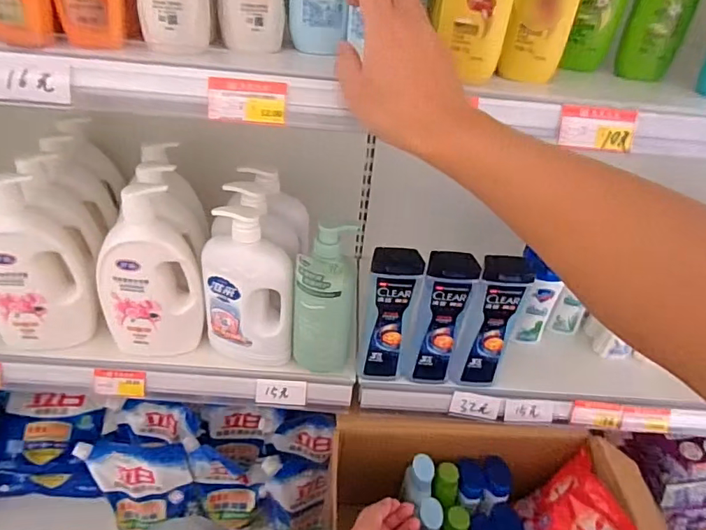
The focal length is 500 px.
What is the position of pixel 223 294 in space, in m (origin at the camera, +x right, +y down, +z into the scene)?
(-0.170, 0.039, 0.655)

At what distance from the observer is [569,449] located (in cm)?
71.8

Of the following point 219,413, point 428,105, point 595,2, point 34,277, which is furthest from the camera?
point 219,413

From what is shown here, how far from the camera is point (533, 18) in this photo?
1.521 ft

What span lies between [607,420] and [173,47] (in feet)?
2.329

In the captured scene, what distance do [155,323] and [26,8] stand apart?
1.282 feet

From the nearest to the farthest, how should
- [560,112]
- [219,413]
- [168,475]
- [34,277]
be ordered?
[560,112], [34,277], [168,475], [219,413]

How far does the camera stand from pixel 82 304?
692mm

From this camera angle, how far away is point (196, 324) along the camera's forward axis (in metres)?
0.707

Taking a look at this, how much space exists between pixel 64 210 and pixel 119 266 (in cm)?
12.9

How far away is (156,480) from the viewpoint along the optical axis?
0.886 meters

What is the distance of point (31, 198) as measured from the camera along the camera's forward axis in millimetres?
631

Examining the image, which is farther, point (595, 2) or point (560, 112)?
point (595, 2)

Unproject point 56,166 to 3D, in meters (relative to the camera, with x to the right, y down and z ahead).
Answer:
(-0.406, -0.134, 0.682)

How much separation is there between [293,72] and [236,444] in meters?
0.767

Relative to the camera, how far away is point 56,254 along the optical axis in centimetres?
64.0

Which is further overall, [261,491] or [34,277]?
[261,491]

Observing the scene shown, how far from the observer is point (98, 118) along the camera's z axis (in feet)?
2.598

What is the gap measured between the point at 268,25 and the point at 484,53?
0.677ft

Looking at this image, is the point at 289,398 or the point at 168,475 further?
the point at 168,475

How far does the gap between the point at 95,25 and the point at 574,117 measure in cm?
43.8

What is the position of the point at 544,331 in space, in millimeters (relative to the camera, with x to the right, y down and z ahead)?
(294, 103, 765)

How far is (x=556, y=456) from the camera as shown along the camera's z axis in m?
0.720
